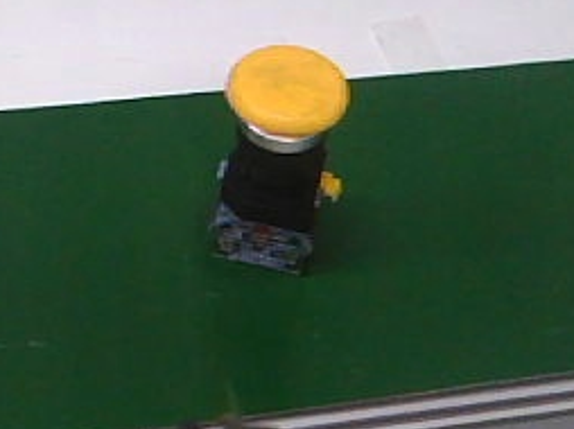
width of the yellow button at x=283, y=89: 4 cm
